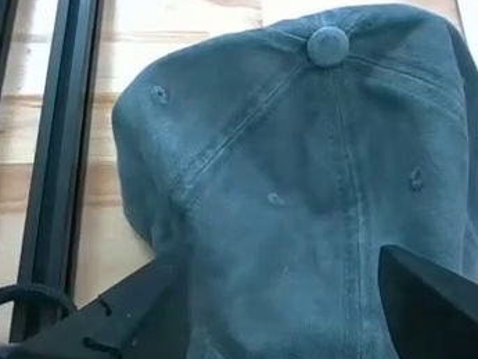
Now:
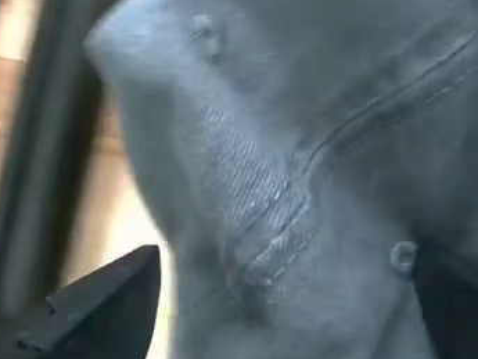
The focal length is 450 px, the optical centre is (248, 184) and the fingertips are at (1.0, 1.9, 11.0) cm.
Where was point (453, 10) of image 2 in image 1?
[273, 72]
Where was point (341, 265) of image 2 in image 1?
[229, 196]
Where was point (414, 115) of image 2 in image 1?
[267, 122]
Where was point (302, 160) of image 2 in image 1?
[210, 154]
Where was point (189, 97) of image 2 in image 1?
[150, 126]
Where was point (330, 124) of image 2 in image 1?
[225, 136]
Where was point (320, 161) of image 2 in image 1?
[221, 155]
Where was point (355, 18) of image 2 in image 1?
[227, 81]
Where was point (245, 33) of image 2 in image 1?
[178, 92]
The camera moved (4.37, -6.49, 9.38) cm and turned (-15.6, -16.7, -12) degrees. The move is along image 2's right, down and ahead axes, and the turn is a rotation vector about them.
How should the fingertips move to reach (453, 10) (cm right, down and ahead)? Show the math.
In image 1: (273, 72)
Lens distortion: small
With the camera's turn undone = (273, 72) rotated by (15.6, 16.7, 12) degrees = (465, -61)
Disparity in y = -61 - 10 = -71 px
Pixels from centre = -61 - 184 = -245 px
Depth = (focal length × move down - pixels from centre × move ahead) / disparity = (450 × (-6.49) - (-245) × 9.38) / (-71) = (-2920.5 - (-2298.1)) / (-71) = -622.4 / (-71) = 8.8 cm
Right of the camera = (x - centre x) × depth / focal length = (453 - 248) × 8.8 / 450 = 4.0 cm
Down from the camera = (y - centre y) × depth / focal length = (10 - 184) × 8.8 / 450 = -3.4 cm
Offset = (right, down, depth) - fingertips = (4.0, -3.4, 8.8) - (1.0, 1.9, 11.0) = (3.0, -5.3, -2.2) cm
Is that point where the fingertips would close? no
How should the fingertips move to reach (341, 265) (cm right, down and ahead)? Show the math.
In image 1: (229, 196)
Lens distortion: small
With the camera's turn undone = (229, 196) rotated by (15.6, 16.7, 12) degrees = (375, 80)
Disparity in y = 80 - 265 = -185 px
Pixels from centre = 80 - 184 = -104 px
Depth = (focal length × move down - pixels from centre × move ahead) / disparity = (450 × (-6.49) - (-104) × 9.38) / (-185) = (-2920.5 - (-975.52)) / (-185) = -1944.98 / (-185) = 10.5 cm
Right of the camera = (x - centre x) × depth / focal length = (341 - 248) × 10.5 / 450 = 2.2 cm
Down from the camera = (y - centre y) × depth / focal length = (265 - 184) × 10.5 / 450 = 1.9 cm
Offset = (right, down, depth) - fingertips = (2.2, 1.9, 10.5) - (1.0, 1.9, 11.0) = (1.2, 0.0, -0.5) cm
Is that point where the fingertips would close? yes
